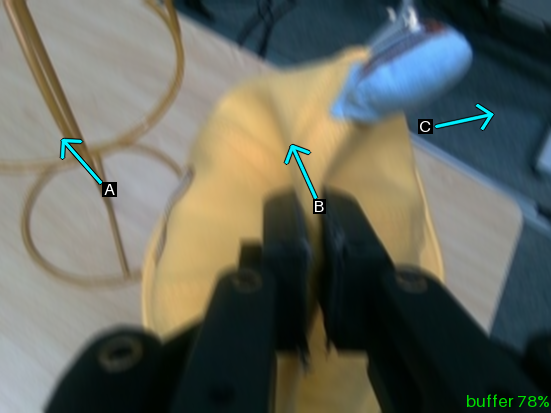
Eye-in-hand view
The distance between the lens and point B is 123 mm.
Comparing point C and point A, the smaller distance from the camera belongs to point A.
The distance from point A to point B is 370 mm.
